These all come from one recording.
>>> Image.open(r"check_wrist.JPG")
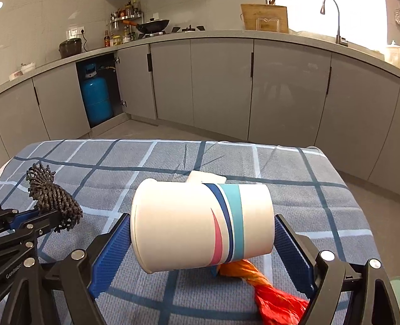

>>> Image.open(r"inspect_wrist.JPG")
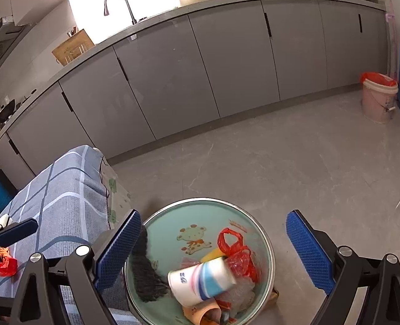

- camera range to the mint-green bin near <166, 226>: 32.3cm.
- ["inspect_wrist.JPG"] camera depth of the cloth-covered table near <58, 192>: 28.6cm.
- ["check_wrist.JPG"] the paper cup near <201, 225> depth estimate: 10.4cm.
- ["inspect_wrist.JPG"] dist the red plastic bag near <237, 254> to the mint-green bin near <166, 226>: 14.0cm.
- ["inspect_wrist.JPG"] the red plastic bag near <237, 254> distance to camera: 32.1cm.
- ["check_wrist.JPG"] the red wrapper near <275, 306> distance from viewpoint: 12.3cm.
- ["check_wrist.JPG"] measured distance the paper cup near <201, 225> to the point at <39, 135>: 163.0cm.
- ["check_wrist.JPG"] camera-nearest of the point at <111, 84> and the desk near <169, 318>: The desk near <169, 318>.
